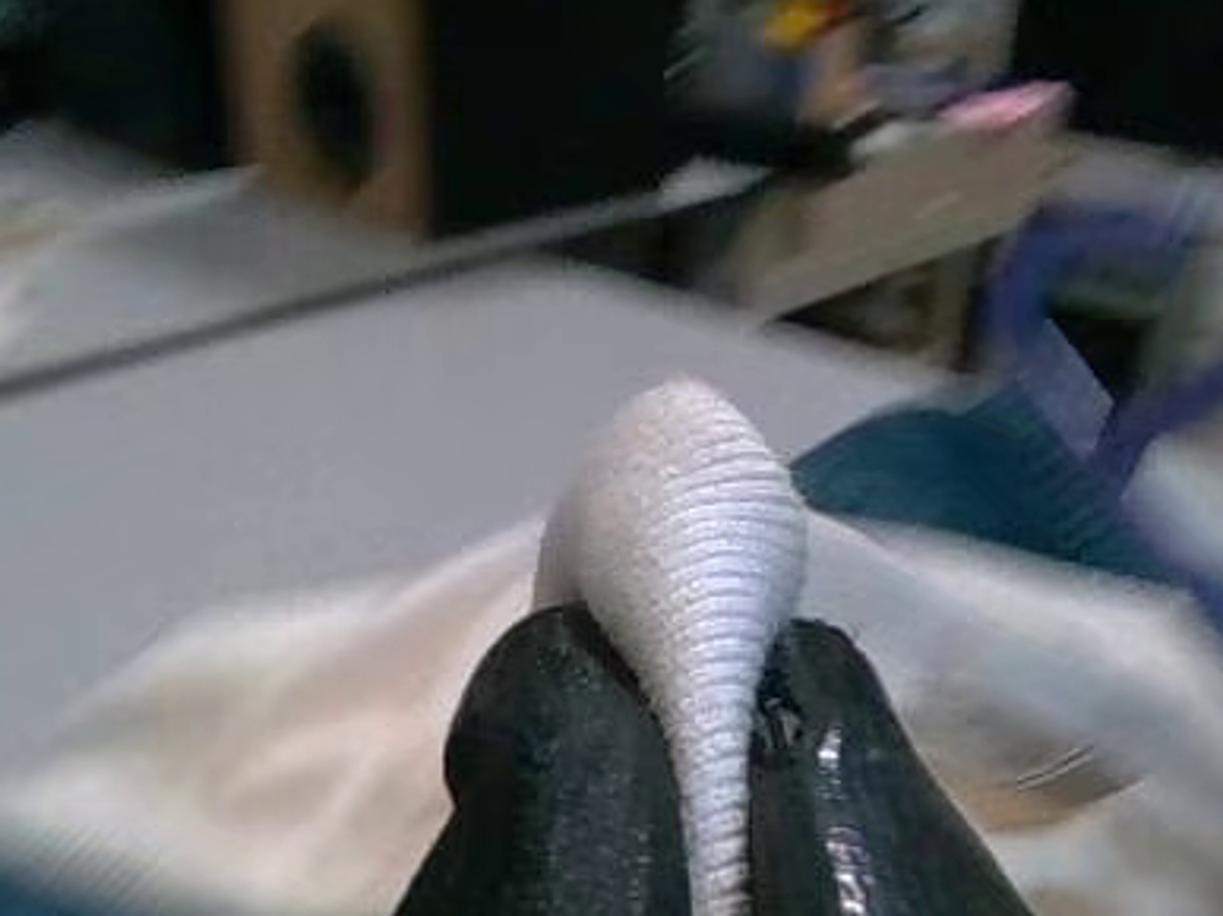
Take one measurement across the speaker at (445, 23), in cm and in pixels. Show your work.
True span ≈ 31.9 cm
Edge pixels: (232, 23), (674, 23)
Span in the image = 674 − 232 = 442 px
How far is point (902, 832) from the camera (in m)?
0.066
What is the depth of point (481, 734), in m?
0.072
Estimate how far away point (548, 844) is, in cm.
6.4
